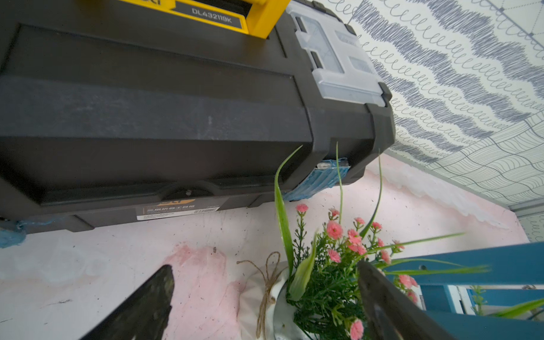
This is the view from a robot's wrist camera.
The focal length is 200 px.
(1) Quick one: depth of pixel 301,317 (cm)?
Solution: 18.1 centimetres
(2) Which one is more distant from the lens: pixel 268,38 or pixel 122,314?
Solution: Pixel 268,38
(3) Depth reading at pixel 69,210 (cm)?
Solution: 12.5 centimetres
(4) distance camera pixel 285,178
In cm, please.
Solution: 18.0 centimetres
